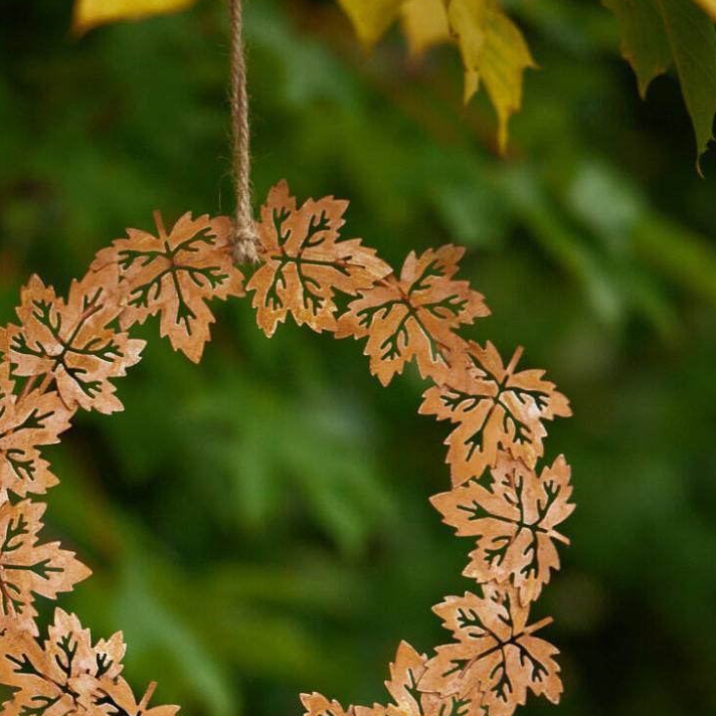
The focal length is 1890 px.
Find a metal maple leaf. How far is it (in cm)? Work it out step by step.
Position in the image: (415, 316)
Opposite edges: (369, 356), (464, 251)
Apparent size = √((464 − 369)² + (356 − 251)²) = 142 px
Physical size ≈ 6.2 cm
Distance = focal length × physical size ÷ apparent size = 1890 × 6.2 ÷ 142 = 82.5 cm
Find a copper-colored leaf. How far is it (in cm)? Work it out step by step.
Position in the image: (308, 261)
Opposite edges: (304, 324), (312, 199)
Apparent size = √((312 − 304)² + (324 − 199)²) = 125 px
Physical size ≈ 5.5 cm
Distance = focal length × physical size ÷ apparent size = 1890 × 5.5 ÷ 125 = 83.2 cm
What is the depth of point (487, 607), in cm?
81.3
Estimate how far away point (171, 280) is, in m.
0.838
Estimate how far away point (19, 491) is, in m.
0.820
